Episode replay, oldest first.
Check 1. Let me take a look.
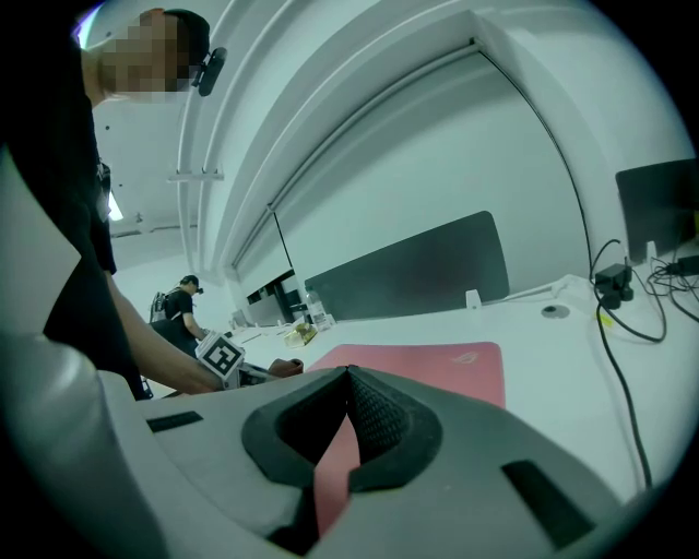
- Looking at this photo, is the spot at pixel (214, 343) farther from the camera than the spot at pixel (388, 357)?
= nope
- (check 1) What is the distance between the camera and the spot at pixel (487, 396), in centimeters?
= 15.9
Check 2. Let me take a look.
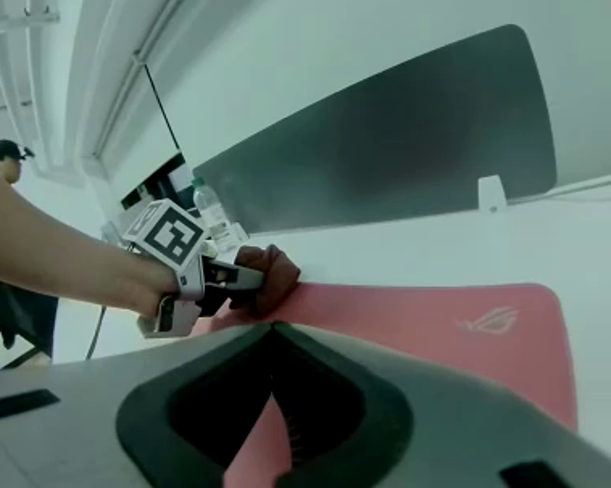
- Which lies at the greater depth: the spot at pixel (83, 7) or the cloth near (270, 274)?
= spot at pixel (83, 7)
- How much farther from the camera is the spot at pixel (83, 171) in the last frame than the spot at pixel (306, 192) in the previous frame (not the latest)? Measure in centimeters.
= 85.3
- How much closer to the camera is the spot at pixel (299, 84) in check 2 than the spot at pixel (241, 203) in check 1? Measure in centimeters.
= 71.3
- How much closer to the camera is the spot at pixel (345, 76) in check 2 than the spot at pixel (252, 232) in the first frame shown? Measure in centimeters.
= 109.1
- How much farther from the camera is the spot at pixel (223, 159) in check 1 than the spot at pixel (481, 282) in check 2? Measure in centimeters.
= 66.2
